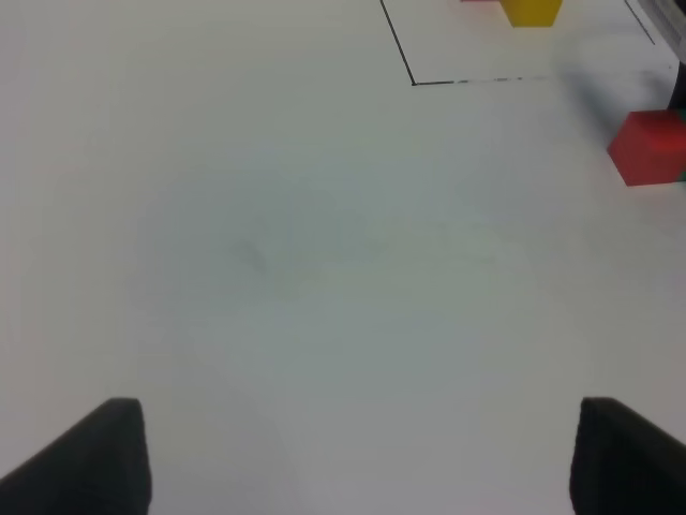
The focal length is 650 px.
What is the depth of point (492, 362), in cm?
39.2
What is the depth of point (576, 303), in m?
0.422
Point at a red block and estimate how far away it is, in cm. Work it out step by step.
Location: (646, 150)
Opposite edges: (646, 112), (646, 184)
Apparent size = 184 - 112 = 72 px
Physical size: about 5.2 cm
Distance = focal length * physical size / apparent size = 650 * 5.2 / 72 = 46.9 cm
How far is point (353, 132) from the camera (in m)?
0.494
